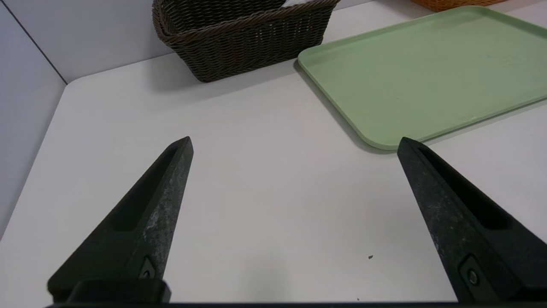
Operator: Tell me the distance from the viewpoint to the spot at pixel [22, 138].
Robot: 39.8 centimetres
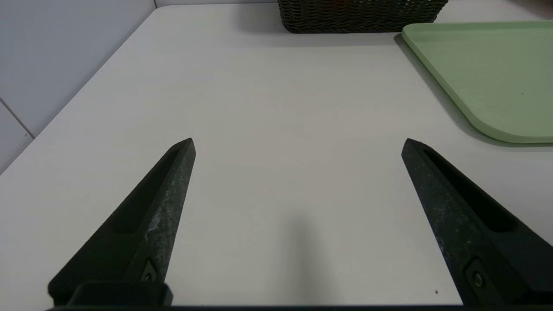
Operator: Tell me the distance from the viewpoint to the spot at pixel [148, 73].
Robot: 36.2 centimetres
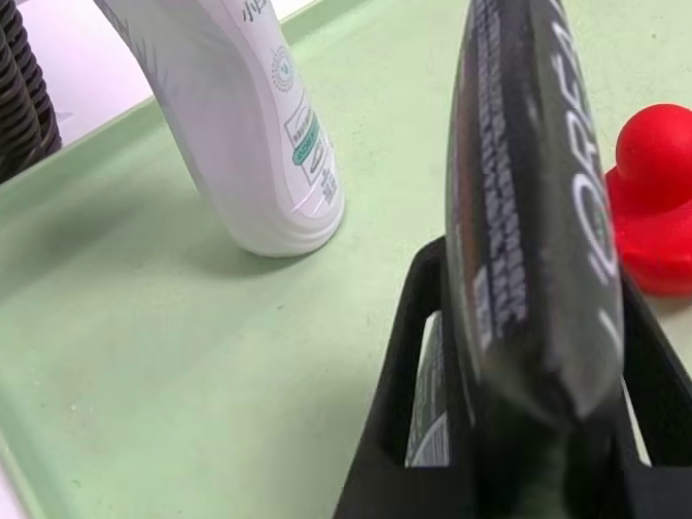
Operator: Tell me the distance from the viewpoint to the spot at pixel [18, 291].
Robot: 24.5 centimetres
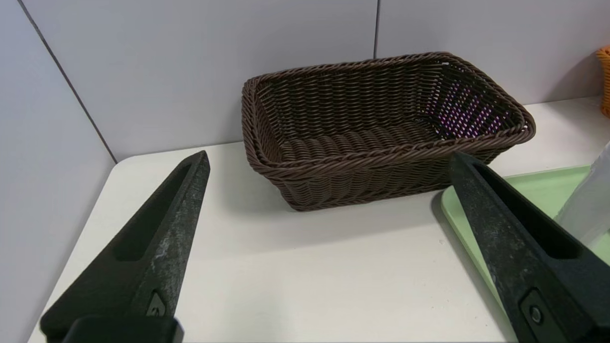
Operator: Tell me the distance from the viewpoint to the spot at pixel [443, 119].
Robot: 45.6 centimetres
